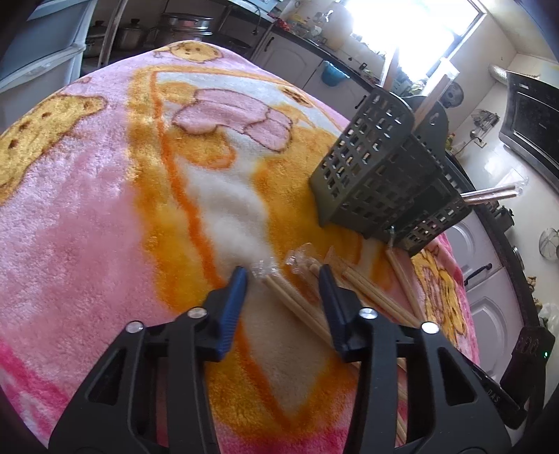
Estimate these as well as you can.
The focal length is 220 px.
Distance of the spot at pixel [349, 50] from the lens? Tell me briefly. Approximately 139.2 centimeters.
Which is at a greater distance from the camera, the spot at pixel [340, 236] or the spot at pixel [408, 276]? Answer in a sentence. I'd go with the spot at pixel [408, 276].
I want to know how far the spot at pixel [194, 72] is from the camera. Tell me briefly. Roughly 25.6 centimeters.
